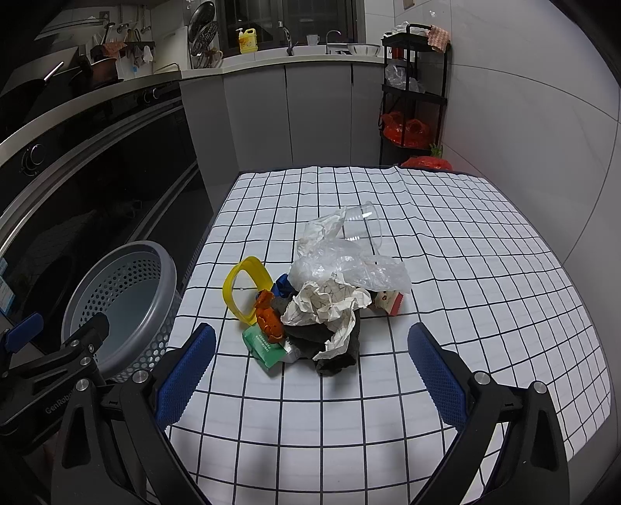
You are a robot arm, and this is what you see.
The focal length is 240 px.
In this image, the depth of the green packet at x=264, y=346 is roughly 22 centimetres.
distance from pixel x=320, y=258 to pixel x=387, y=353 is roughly 13 centimetres
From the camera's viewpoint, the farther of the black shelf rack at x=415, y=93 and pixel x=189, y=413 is the black shelf rack at x=415, y=93.
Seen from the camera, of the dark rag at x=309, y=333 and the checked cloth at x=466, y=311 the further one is the checked cloth.
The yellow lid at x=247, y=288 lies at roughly 31 centimetres from the camera.
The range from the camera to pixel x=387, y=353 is 23 centimetres.
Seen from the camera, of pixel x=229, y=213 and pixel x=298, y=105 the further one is pixel x=298, y=105.
